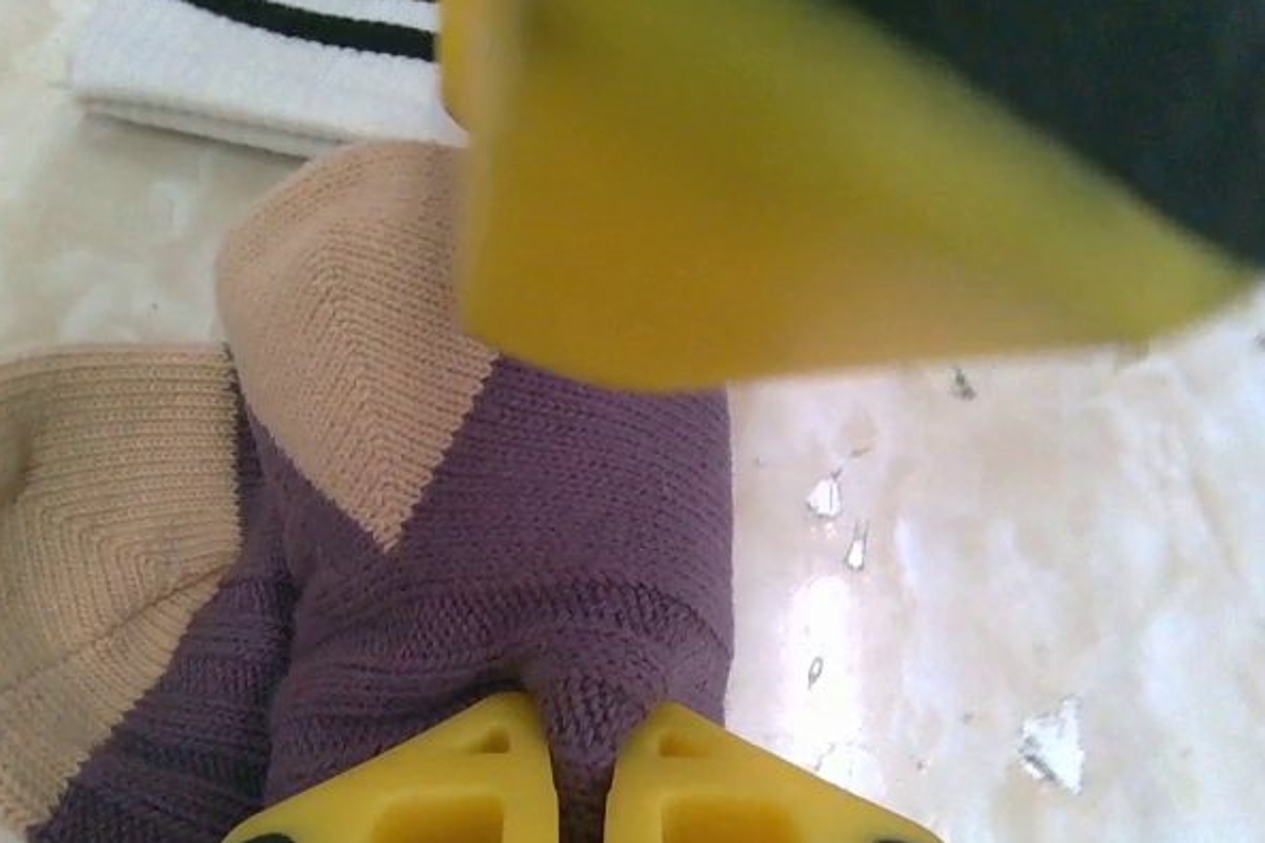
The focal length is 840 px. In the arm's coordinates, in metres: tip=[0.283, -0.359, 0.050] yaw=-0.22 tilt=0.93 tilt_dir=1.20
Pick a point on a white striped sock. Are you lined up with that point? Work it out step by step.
White striped sock: pixel (269, 33)
Going straight down, the gripper lands at: (581, 751)
Gap right in the picture ≈ -0.058 m
Gap up in the picture ≈ 0.130 m
Picture right, in the arm's axes = (cos(yaw), sin(yaw)) = (cos(-0.22), sin(-0.22)) = (0.976, -0.218)
Picture up, in the arm's axes = (-sin(yaw), cos(yaw)) = (0.218, 0.976)
Move = gap right × picture right + gap up × picture up = -0.058 × (0.976, -0.218) + 0.130 × (0.218, 0.976) = (-0.028, 0.140) m
Goal = tip + move = (0.283, -0.359) + (-0.028, 0.140) = (0.255, -0.219) m
Distance to move = √((-0.028)² + 0.140²) = 0.143 m
Lined up (within 0.02 m)? 0.143 ≥ 0.02, so no
